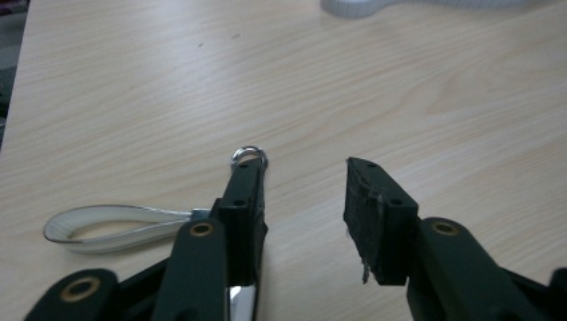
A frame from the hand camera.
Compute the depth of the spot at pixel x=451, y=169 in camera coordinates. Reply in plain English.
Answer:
Along the camera's viewing axis, the spot at pixel x=451, y=169 is 176 millimeters out.
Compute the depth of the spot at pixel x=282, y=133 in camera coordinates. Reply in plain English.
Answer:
Along the camera's viewing axis, the spot at pixel x=282, y=133 is 201 millimeters out.
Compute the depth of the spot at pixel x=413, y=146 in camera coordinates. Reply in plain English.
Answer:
Along the camera's viewing axis, the spot at pixel x=413, y=146 is 187 millimeters out.
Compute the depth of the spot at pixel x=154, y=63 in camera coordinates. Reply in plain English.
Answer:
Along the camera's viewing axis, the spot at pixel x=154, y=63 is 256 millimeters out.
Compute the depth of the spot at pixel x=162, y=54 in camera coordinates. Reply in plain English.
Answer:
Along the camera's viewing axis, the spot at pixel x=162, y=54 is 264 millimeters out.
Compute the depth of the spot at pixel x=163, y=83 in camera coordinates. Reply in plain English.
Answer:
Along the camera's viewing axis, the spot at pixel x=163, y=83 is 239 millimeters out.
